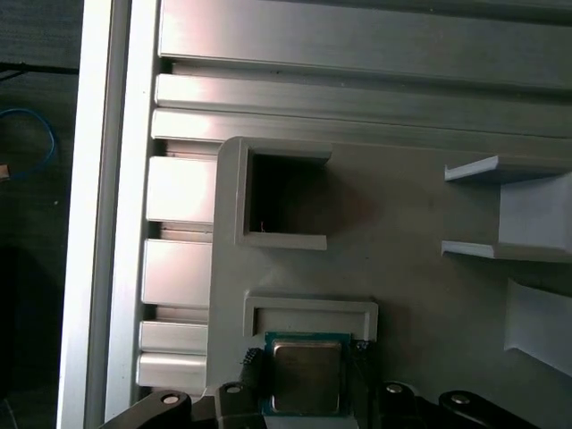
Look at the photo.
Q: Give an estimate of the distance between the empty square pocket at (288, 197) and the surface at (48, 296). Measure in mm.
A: Around 1103 mm.
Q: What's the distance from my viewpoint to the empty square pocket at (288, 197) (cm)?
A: Around 16.5 cm.
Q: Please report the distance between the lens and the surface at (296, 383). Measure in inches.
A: Around 5.9 in.
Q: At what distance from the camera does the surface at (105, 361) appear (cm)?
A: Around 17.3 cm.
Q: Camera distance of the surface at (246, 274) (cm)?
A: Around 16.5 cm.
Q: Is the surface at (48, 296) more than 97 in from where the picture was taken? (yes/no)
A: No.
